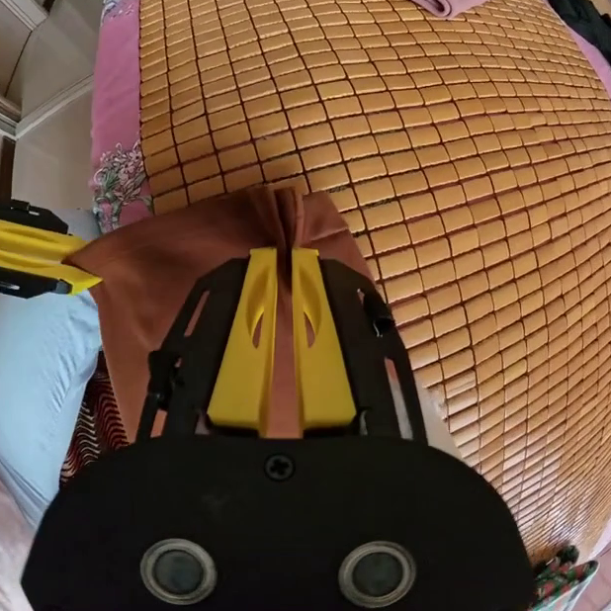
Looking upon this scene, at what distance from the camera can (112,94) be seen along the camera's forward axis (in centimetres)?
23.4

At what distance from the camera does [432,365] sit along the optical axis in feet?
0.885

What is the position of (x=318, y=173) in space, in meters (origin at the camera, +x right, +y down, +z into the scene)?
(0.014, -0.124, 0.243)

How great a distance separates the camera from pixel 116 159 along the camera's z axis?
244 millimetres

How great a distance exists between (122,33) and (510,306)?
65.4 centimetres

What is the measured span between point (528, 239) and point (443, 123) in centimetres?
16.7

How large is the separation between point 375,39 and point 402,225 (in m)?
0.243

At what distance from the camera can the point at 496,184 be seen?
0.816ft

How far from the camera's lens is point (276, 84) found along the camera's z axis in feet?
0.757

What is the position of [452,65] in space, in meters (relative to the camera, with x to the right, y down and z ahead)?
(0.195, -0.281, 0.230)

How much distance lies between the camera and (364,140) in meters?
0.241

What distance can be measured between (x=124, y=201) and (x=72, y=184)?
95.8 cm

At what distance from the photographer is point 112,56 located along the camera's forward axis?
22.5 centimetres

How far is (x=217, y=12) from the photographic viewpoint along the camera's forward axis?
21.6 centimetres

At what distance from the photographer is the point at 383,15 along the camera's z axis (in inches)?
8.73

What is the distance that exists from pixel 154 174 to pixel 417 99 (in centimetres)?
30.6

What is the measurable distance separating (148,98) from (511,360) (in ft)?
1.743

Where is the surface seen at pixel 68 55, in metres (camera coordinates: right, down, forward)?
(-1.235, -1.227, 0.680)
